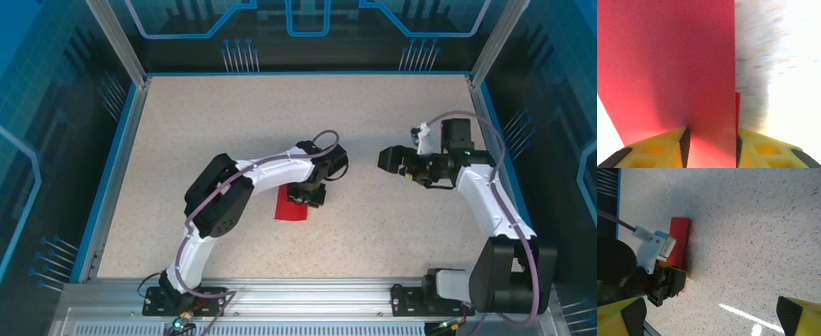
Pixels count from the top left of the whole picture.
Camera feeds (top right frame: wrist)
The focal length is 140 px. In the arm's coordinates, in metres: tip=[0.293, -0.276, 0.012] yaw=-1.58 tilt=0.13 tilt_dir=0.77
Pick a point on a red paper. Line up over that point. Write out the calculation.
Red paper: pixel (674, 63)
Where the gripper would land: (710, 133)
Offset right in the picture ≈ -0.018 m
Offset up in the picture ≈ 0.049 m
Picture right, in the arm's axes = (cos(yaw), sin(yaw)) = (cos(-1.58), sin(-1.58)) = (-0.009, -1.000)
Picture up, in the arm's axes = (-sin(yaw), cos(yaw)) = (1.000, -0.009)
Move = offset right × picture right + offset up × picture up = -0.018 × (-0.009, -1.000) + 0.049 × (1.000, -0.009) = (0.049, 0.018) m
Target = tip + move = (0.293, -0.276) + (0.049, 0.018) = (0.342, -0.258) m
Distance to move = √(0.049² + 0.018²) = 0.052 m
Lined up before the move (within 0.02 m)? 0.052 ≥ 0.02, so no
